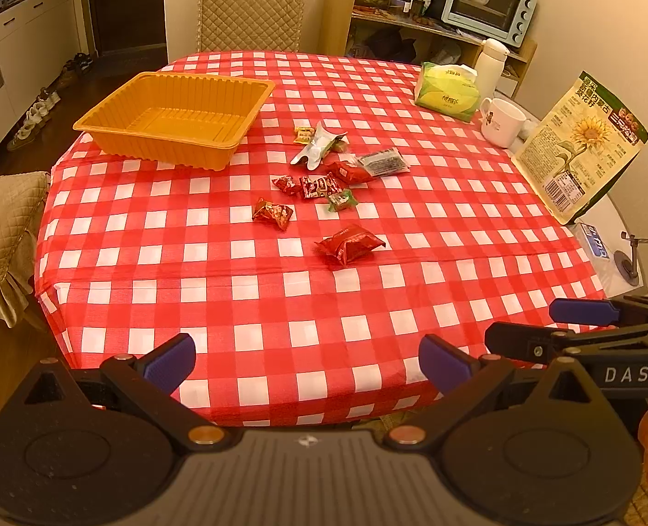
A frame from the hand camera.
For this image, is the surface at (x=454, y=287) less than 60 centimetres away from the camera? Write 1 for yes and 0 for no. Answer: 1
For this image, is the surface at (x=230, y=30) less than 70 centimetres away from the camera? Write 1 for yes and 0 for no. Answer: 0
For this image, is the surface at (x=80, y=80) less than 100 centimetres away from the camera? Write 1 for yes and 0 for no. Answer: 0
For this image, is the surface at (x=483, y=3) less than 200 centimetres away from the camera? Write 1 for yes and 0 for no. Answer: 1
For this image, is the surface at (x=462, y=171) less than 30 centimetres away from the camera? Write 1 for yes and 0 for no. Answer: 0
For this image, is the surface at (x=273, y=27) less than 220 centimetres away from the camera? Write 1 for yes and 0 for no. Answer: 1
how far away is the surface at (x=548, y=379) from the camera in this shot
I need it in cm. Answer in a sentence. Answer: The z-distance from the camera to the surface at (x=548, y=379) is 7.3 centimetres.
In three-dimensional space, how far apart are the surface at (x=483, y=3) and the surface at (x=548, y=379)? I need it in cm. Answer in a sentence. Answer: From the surface at (x=483, y=3) to the surface at (x=548, y=379) it is 162.2 centimetres.
